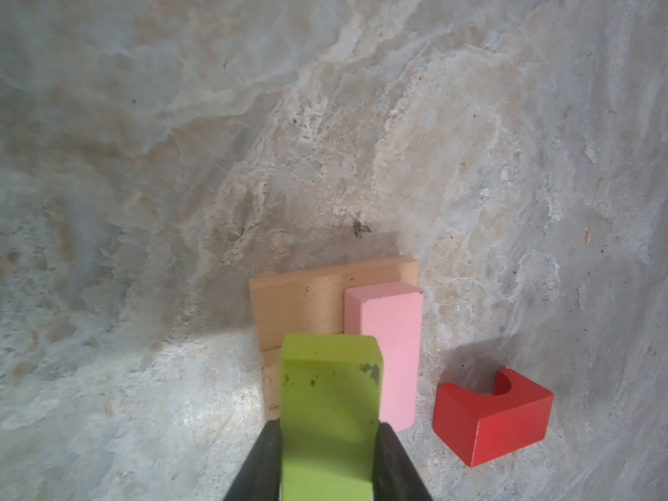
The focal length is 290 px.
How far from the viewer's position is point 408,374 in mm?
122

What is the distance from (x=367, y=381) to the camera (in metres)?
0.080

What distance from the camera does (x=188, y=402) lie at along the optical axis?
11.4 cm

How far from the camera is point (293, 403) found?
80 millimetres

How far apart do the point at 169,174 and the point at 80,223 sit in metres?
0.032

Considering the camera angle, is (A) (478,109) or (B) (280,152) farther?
(A) (478,109)

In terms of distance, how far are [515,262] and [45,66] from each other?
8.84 inches

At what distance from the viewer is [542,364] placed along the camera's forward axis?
21.0 cm

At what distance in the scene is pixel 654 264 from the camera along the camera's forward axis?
246mm

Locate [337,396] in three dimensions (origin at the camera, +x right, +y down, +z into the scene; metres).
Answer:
(0.001, 0.039, 0.081)

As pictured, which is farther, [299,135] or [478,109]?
[478,109]

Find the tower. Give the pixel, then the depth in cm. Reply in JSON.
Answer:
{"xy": [299, 302], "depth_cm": 11.3}

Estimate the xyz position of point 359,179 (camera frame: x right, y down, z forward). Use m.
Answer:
(0.011, -0.029, 0.130)

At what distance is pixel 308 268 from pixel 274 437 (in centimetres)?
6.5

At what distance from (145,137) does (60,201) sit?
0.107 feet

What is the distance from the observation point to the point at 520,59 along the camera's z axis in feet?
0.510

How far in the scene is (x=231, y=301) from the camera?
0.380 feet

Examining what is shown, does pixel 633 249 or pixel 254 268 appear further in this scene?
pixel 633 249
